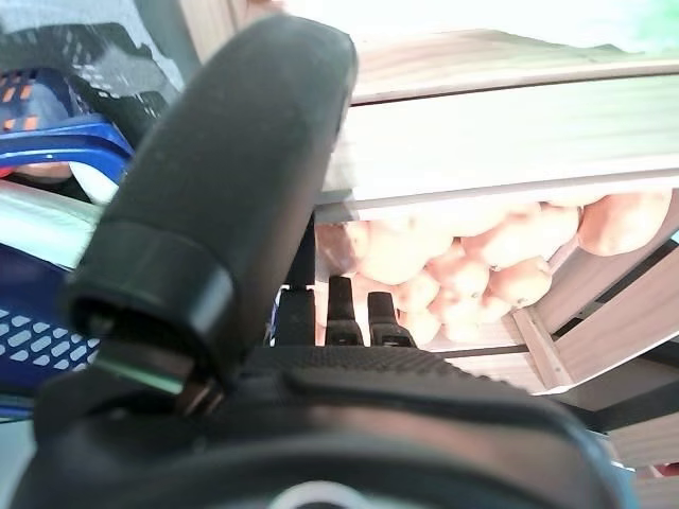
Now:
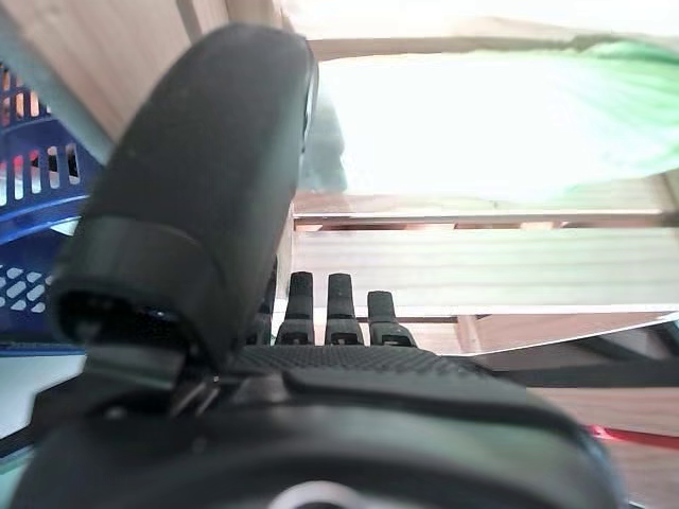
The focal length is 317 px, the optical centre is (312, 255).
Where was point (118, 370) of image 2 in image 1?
on the gripper
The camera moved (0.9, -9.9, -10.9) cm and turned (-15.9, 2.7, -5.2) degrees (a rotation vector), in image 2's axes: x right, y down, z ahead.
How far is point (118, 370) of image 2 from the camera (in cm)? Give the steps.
Match in image 1: it moves with the camera, so can't triangulate
Depth by eye ≈ 5.2 cm
